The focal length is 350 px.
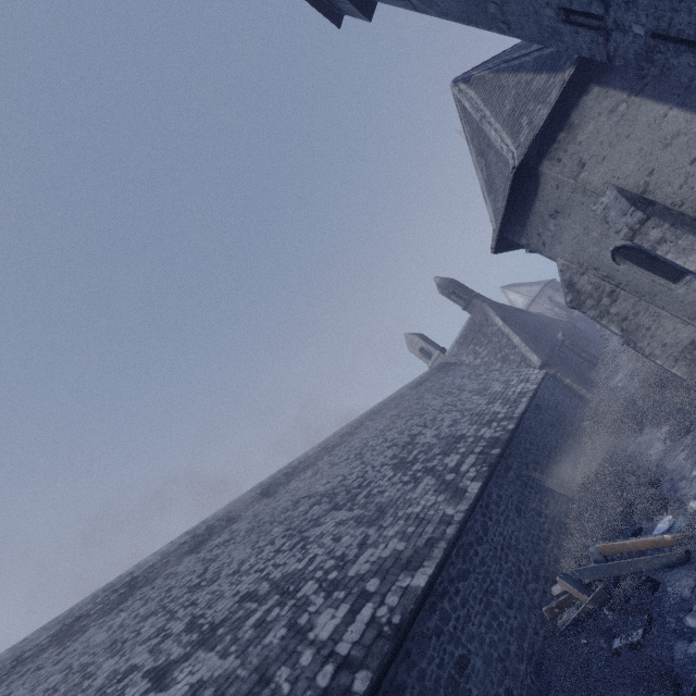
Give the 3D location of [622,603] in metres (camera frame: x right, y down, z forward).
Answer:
(4.71, 4.38, 5.97)

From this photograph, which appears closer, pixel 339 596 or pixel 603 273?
pixel 339 596

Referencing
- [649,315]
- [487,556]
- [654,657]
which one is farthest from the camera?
[649,315]

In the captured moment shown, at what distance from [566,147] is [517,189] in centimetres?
169

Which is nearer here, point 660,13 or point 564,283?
point 660,13

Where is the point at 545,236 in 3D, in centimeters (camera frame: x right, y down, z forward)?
(647, -365, 1141)

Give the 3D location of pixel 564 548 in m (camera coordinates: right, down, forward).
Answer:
(5.70, 5.27, 9.15)

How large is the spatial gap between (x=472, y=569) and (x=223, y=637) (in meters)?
5.49

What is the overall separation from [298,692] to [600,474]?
9583 millimetres

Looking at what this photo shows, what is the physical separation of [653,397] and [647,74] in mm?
8997

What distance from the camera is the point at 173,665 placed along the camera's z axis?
6840mm

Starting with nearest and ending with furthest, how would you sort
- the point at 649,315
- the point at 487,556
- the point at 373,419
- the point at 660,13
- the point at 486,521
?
the point at 660,13, the point at 487,556, the point at 486,521, the point at 649,315, the point at 373,419

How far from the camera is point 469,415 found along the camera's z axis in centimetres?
1545

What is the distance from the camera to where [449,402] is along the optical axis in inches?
711

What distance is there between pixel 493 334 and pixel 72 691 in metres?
24.6

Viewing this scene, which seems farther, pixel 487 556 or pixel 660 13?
pixel 487 556

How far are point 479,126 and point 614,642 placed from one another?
13.5m

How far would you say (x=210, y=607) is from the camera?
27.0 feet

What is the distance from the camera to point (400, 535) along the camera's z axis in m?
8.72

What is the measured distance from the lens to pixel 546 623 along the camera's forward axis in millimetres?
7461

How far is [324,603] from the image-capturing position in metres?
7.24

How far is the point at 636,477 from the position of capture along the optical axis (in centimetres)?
890

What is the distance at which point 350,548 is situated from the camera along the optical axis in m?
8.82
